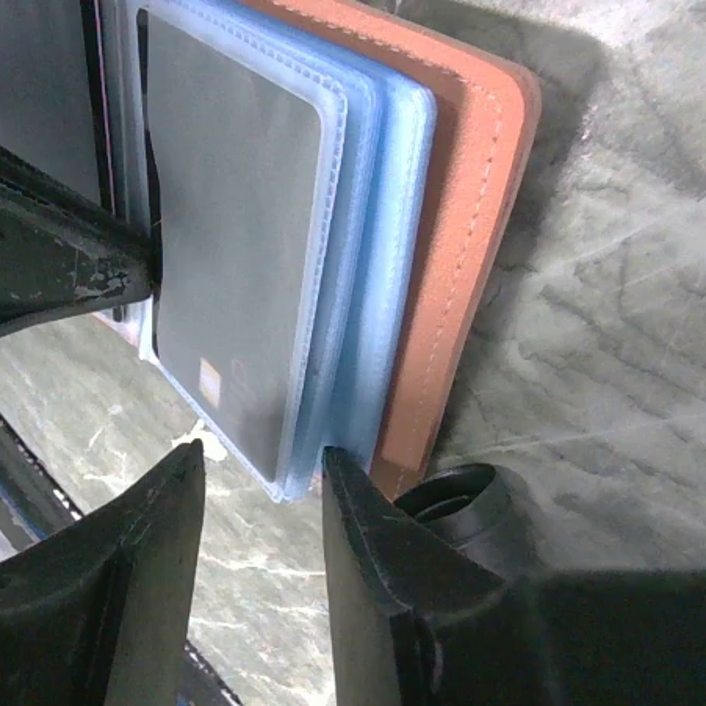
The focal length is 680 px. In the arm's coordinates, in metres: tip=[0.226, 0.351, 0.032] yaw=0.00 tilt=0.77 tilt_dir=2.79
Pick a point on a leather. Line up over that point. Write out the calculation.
Leather: at (470, 235)
Going straight down, the gripper lands at: (264, 454)
Offset right in the picture ≈ 0.037 m
Offset up in the picture ≈ 0.061 m
Picture right, in the arm's axes = (cos(yaw), sin(yaw)) = (cos(0.00), sin(0.00)) = (1.000, 0.000)
Picture up, in the arm's axes = (-sin(yaw), cos(yaw)) = (0.000, 1.000)
Move = offset right × picture right + offset up × picture up = 0.037 × (1.000, 0.000) + 0.061 × (0.000, 1.000) = (0.037, 0.061) m
Target = tip + move = (0.226, 0.351) + (0.037, 0.061) = (0.263, 0.412) m
Length of the move = √(0.037² + 0.061²) = 0.071 m
Lined up before moving (within 0.02 m)? 0.071 ≥ 0.02, so no
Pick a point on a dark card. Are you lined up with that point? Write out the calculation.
Dark card: at (229, 235)
Going straight down, the gripper lands at: (264, 454)
Offset right in the picture ≈ -0.010 m
Offset up in the picture ≈ 0.048 m
Picture right, in the arm's axes = (cos(yaw), sin(yaw)) = (cos(0.00), sin(0.00)) = (1.000, 0.000)
Picture up, in the arm's axes = (-sin(yaw), cos(yaw)) = (0.000, 1.000)
Move = offset right × picture right + offset up × picture up = -0.010 × (1.000, 0.000) + 0.048 × (0.000, 1.000) = (-0.010, 0.048) m
Target = tip + move = (0.226, 0.351) + (-0.010, 0.048) = (0.216, 0.399) m
Length of the move = √((-0.010)² + 0.048²) = 0.049 m
Lined up (within 0.02 m)? 0.049 ≥ 0.02, so no
